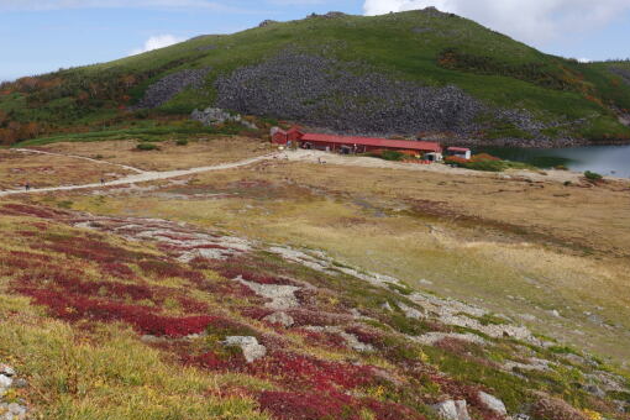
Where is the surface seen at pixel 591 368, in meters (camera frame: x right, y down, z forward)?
(18.60, 10.70, 27.45)

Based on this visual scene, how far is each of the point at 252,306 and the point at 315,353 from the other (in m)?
8.04

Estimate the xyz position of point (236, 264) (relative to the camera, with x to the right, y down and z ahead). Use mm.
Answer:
(-6705, 4749, 35927)

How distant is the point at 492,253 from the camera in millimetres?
52435

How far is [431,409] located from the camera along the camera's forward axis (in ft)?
54.3

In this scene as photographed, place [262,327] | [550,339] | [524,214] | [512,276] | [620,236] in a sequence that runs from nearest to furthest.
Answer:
[262,327]
[550,339]
[512,276]
[620,236]
[524,214]

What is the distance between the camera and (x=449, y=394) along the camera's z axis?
18.6m

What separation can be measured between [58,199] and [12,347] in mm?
67679

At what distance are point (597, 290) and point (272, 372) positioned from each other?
40313 millimetres

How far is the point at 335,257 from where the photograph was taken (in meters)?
49.1

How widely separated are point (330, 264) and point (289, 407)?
99.5 feet

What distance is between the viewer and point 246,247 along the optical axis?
144 ft

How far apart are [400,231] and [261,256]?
2769cm

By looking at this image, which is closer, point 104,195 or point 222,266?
point 222,266

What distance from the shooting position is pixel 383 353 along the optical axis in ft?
73.3

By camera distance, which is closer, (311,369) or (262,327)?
(311,369)

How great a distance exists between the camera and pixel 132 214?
64974mm

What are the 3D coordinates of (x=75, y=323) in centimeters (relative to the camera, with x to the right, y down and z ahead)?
(-980, 466, 1735)

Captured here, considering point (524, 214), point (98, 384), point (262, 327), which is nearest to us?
point (98, 384)

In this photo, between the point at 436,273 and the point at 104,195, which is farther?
the point at 104,195

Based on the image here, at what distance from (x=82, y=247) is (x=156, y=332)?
56.0 feet

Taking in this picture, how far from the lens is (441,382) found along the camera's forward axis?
19.8 metres

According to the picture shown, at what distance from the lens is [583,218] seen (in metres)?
69.1
